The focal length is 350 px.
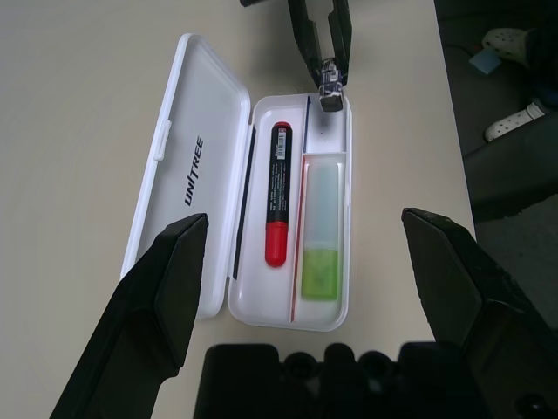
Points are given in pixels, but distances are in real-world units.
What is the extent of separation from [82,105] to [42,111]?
0.164 feet

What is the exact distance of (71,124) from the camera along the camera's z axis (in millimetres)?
365

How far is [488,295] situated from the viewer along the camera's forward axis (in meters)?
0.07

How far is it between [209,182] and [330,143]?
0.358 ft

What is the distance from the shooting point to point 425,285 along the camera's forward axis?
105 mm

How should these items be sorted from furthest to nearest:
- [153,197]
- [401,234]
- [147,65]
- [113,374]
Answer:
1. [147,65]
2. [401,234]
3. [153,197]
4. [113,374]

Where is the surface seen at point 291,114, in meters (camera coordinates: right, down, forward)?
(0.013, -0.085, 0.314)

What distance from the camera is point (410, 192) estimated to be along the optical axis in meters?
0.27

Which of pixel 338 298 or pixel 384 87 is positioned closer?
pixel 338 298

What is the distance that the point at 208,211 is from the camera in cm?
25.8

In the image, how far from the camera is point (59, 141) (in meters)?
0.36

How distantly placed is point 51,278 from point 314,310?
231 mm

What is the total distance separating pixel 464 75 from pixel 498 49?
11.5 cm

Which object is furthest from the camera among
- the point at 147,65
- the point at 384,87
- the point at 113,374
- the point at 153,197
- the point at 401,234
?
the point at 147,65

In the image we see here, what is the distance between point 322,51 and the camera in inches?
10.35

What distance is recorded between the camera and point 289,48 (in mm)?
349

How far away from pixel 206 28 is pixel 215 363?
0.40 meters

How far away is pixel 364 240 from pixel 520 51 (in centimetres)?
114.0

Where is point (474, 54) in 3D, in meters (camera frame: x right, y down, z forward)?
(0.664, -0.517, 1.153)

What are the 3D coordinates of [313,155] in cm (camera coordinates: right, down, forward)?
(3.0, -4.4, 28.8)

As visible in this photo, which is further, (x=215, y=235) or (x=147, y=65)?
(x=147, y=65)

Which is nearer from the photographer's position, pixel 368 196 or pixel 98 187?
pixel 368 196

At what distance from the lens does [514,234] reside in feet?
3.01
